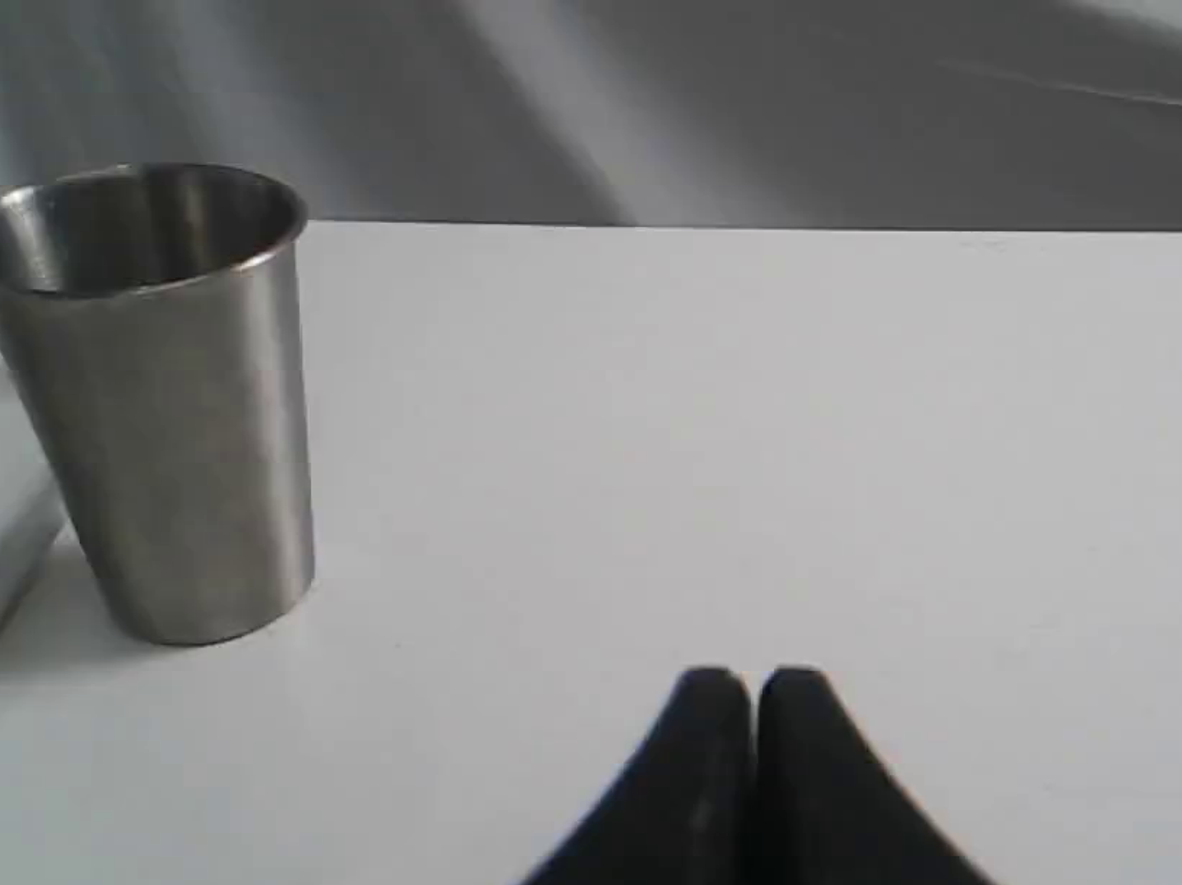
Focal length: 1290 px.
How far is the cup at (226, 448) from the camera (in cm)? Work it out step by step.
True span ≈ 14.0 cm
Endpoints: (94, 171), (299, 599)
Span in the image = √((299 - 94)² + (599 - 171)²) = 475 px
Depth = focal length · true span / span in the image = 1290 · 14.0 / 475 = 38.0 cm
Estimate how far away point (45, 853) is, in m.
0.322
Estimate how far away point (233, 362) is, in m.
0.349
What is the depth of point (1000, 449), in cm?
52.6
